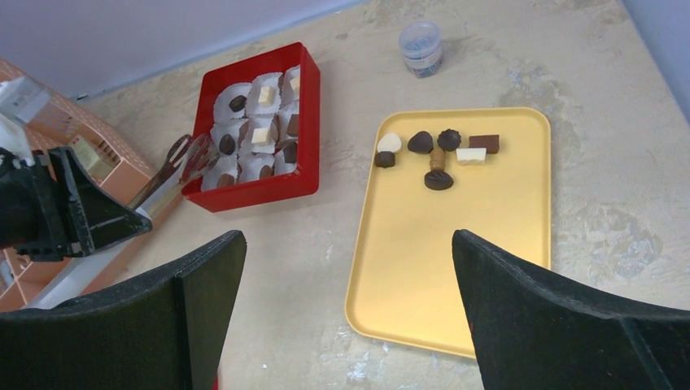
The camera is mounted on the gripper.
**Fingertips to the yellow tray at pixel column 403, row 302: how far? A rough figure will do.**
The straight-line distance between the gripper tips and the yellow tray is 29 centimeters.

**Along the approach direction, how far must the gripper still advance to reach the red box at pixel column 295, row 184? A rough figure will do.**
Along where the gripper points, the separation between its tips and the red box is 24 centimeters.

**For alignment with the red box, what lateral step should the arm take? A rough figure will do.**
Measured sideways from the fingers, the position of the red box is 8 centimeters left.

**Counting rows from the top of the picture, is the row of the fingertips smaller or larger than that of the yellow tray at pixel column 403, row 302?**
The row number is smaller for the fingertips.

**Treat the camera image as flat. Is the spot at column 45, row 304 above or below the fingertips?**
The spot at column 45, row 304 appears below the fingertips in the camera image.

